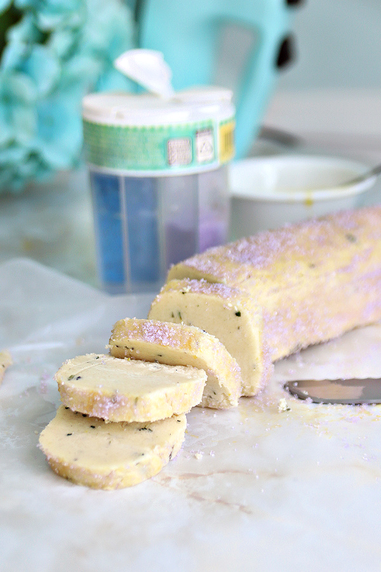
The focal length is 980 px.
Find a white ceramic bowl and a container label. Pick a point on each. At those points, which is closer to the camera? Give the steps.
White ceramic bowl: pixel (291, 190), depth ≈ 52.6 cm
Container label: pixel (159, 146), depth ≈ 42.4 cm
Depths: 42.4 < 52.6
Closer: container label
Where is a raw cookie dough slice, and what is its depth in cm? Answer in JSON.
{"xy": [127, 388], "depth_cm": 35.0}
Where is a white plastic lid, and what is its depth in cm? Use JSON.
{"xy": [159, 107], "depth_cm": 42.4}
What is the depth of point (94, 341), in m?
0.427
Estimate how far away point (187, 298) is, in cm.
38.6
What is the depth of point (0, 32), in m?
0.503
